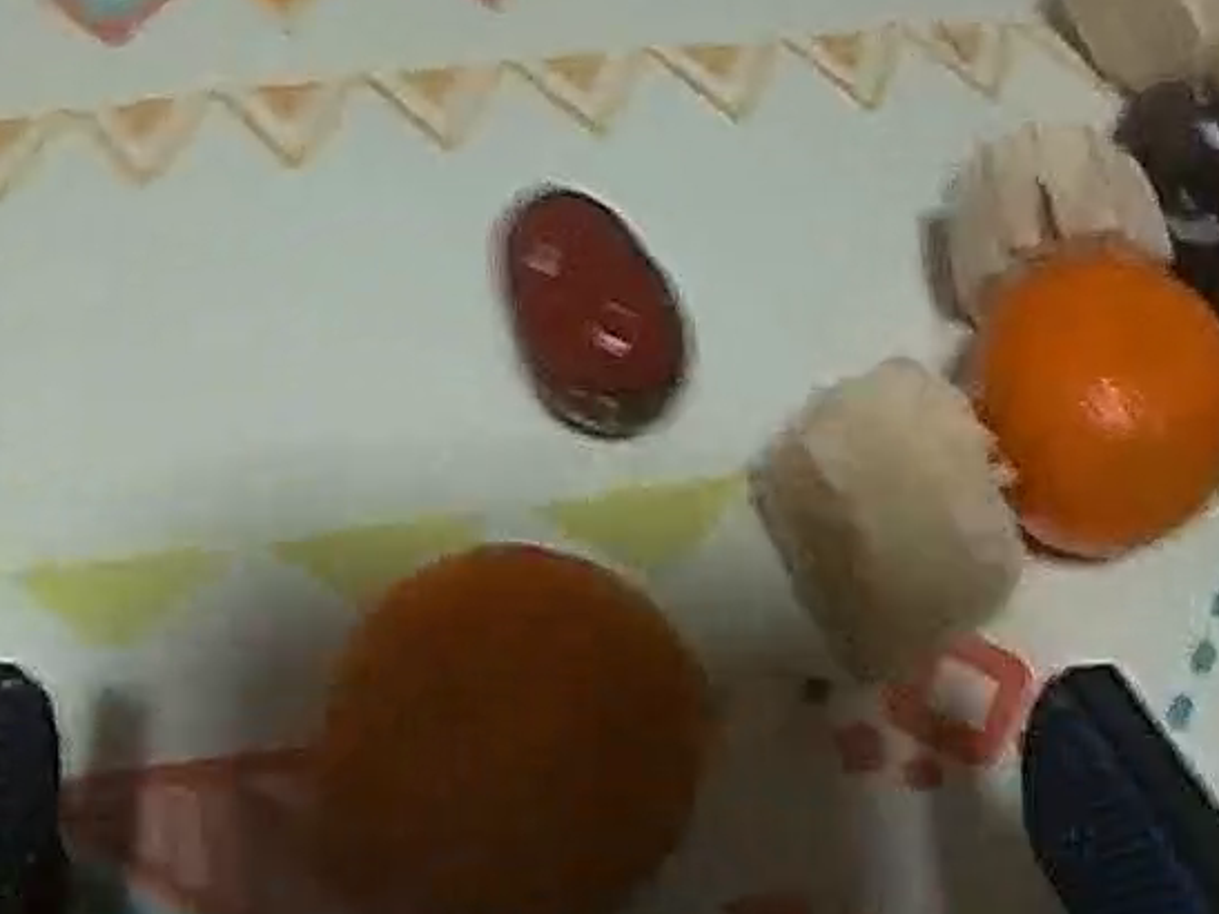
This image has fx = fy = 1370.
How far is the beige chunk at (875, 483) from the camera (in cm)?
13.7
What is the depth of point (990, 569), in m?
0.128
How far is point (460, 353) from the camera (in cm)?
16.7
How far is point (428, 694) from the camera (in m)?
0.112
